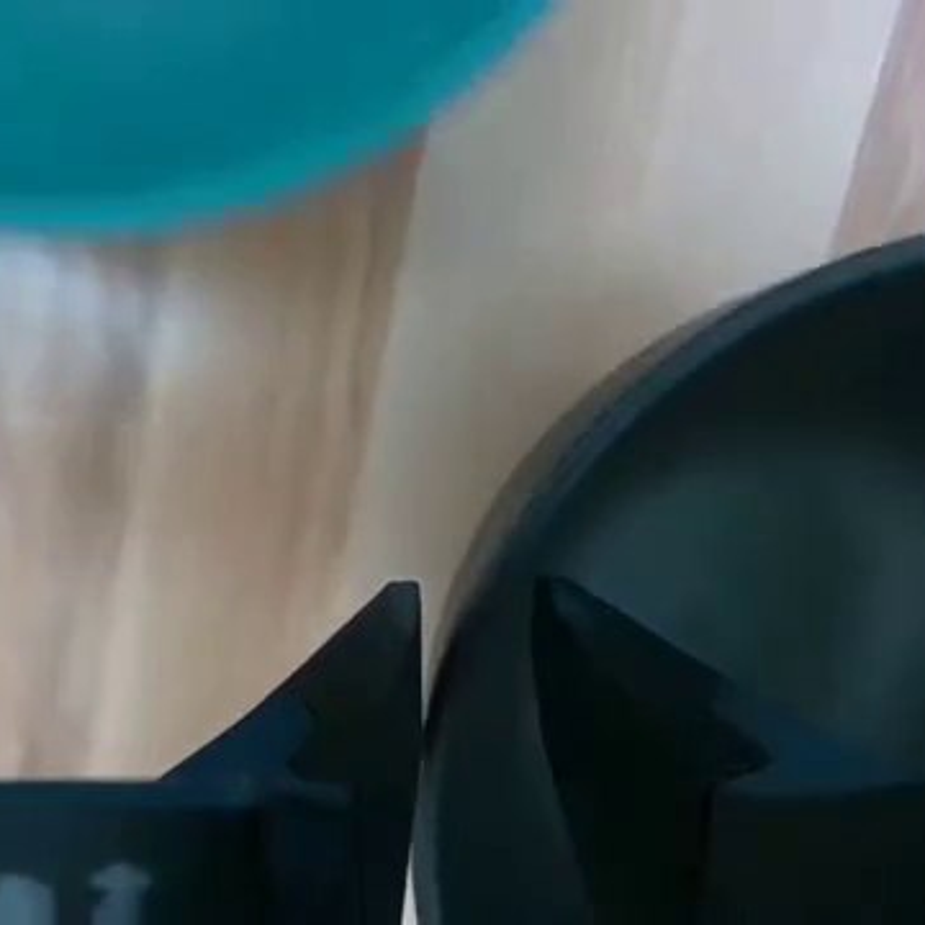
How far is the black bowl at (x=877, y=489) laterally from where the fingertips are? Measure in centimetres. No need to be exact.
Right: 8 cm.
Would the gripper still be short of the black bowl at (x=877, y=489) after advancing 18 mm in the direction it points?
Yes.
